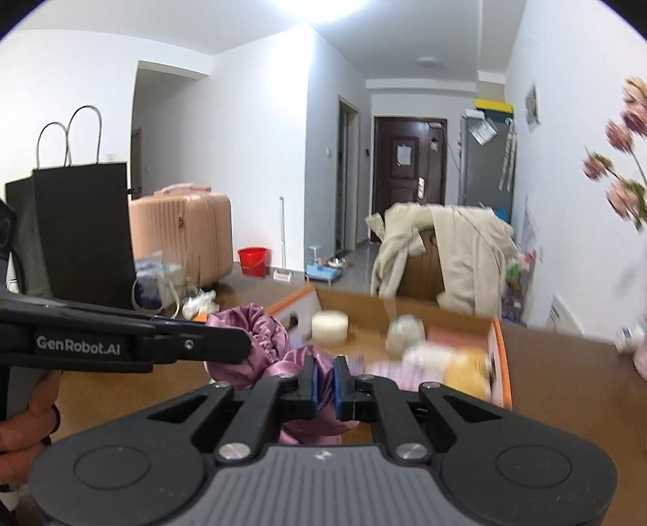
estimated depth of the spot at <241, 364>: 0.15 m.
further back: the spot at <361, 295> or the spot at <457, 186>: The spot at <457, 186>.
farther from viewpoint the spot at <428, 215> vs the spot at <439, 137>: The spot at <439, 137>.
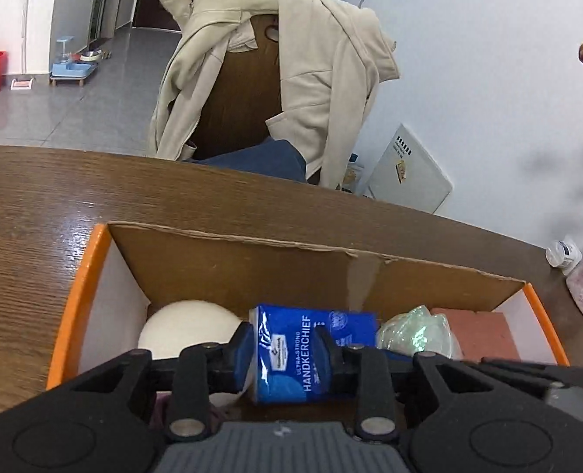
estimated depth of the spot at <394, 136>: 1.26 m.
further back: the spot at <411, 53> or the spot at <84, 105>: The spot at <84, 105>.
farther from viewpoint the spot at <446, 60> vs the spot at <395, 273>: The spot at <446, 60>.
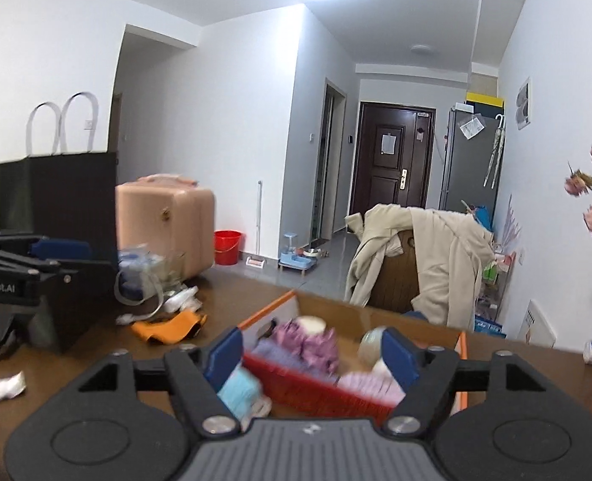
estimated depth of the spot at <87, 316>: 0.49 m.
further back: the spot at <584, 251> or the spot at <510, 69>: The spot at <510, 69>.
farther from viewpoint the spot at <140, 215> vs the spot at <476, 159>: The spot at <476, 159>.
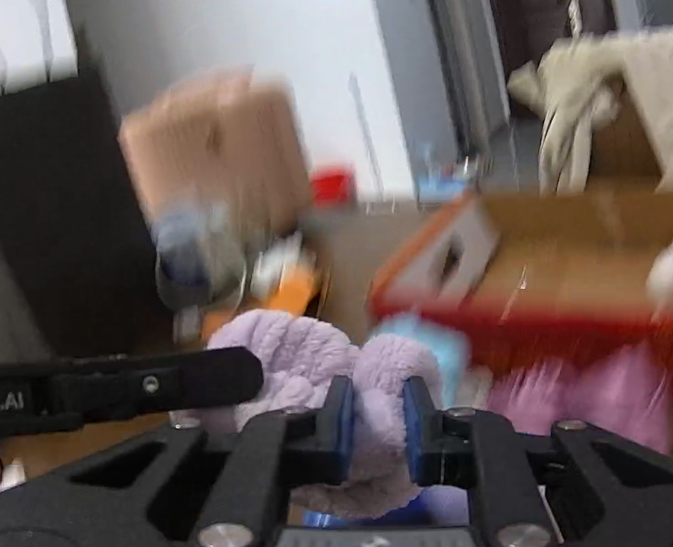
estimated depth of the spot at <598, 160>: 1.00 m.
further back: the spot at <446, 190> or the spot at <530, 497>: The spot at <446, 190>.
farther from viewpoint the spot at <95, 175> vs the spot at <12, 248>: The spot at <95, 175>.
